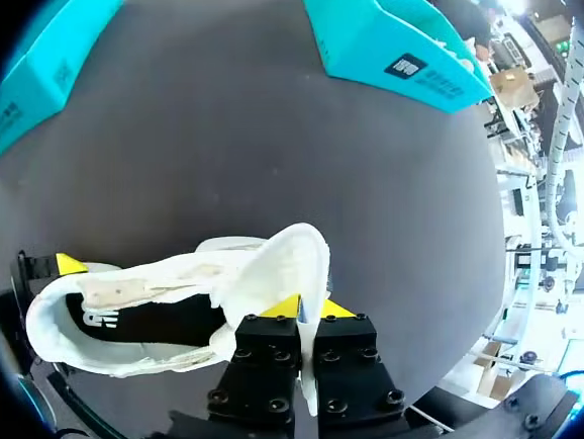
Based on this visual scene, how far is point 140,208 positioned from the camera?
0.18 metres

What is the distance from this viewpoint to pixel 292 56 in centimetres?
24.4

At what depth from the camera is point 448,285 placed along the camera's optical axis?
31.1cm

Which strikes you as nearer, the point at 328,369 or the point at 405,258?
the point at 328,369

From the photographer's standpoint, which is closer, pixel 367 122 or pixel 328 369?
pixel 328 369

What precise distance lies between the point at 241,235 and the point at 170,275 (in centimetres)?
8.6

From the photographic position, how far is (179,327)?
16.4 centimetres

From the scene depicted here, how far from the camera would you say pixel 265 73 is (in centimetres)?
23.0

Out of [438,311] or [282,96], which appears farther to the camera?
[438,311]

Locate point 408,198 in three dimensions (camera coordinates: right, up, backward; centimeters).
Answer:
(17.6, 3.1, -28.6)

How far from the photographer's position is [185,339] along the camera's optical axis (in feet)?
0.54

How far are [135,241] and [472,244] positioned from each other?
59.5 cm

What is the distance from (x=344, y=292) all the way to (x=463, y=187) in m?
0.36

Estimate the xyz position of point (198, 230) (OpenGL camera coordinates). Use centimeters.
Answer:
(-9.3, -1.1, -19.8)

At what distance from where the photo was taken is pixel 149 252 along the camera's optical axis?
17.9 cm

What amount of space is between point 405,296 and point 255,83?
1.195ft

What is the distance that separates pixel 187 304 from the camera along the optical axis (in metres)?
0.17
